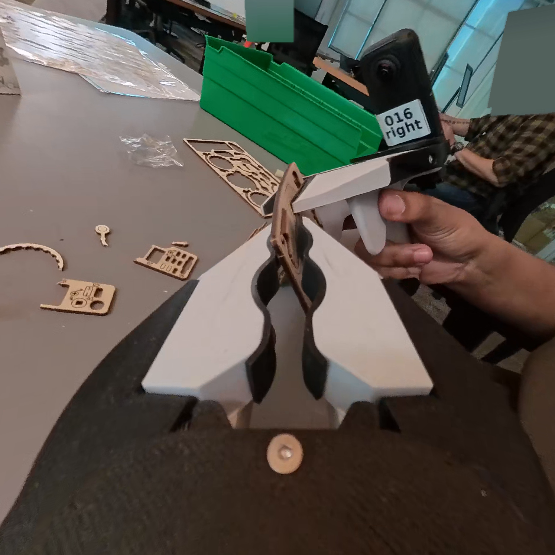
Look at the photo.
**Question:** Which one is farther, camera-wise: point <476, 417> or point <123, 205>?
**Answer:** Point <123, 205> is farther.

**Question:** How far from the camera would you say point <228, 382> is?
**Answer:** Its depth is about 69 mm.

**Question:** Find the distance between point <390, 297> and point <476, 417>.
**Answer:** approx 36 mm

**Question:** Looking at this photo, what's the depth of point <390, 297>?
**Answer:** Approximately 88 mm.

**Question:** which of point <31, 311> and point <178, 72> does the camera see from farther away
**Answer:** Point <178, 72> sits farther back.

